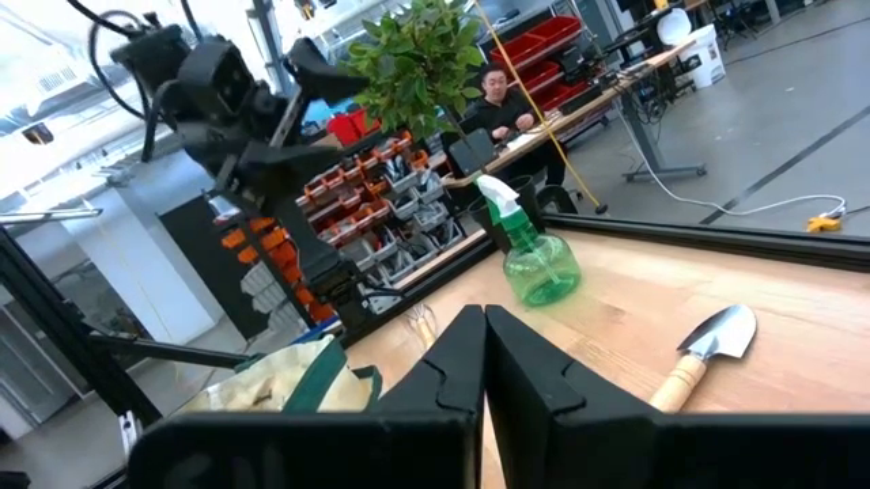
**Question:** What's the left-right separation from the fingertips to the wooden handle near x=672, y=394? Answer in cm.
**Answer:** right 14.9

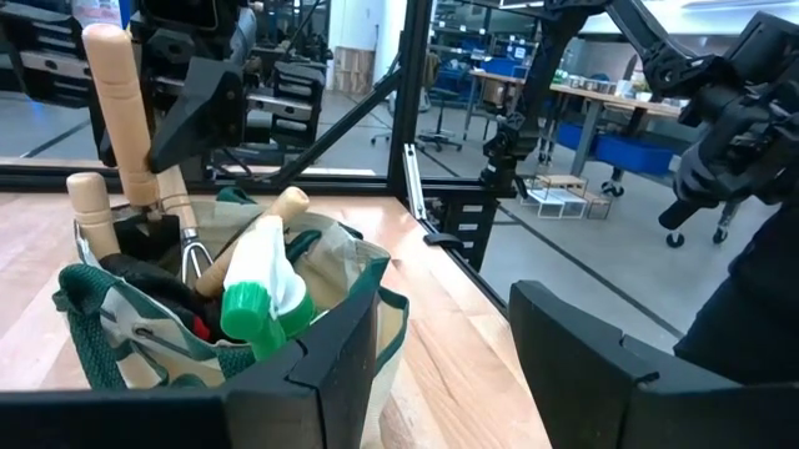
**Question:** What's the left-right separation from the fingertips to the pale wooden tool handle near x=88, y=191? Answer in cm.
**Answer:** left 18.6

